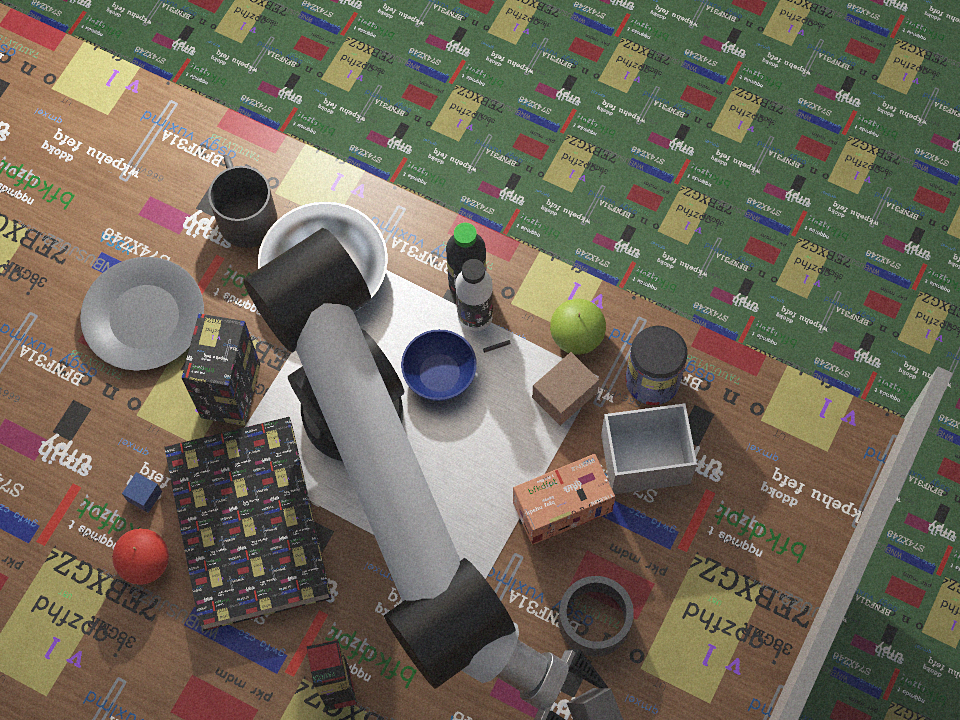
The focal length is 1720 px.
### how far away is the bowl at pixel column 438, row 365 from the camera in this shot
about 7.7 feet

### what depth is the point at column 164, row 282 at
about 7.9 feet

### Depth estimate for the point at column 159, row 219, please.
about 8.0 feet

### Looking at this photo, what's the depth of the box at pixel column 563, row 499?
about 7.2 feet

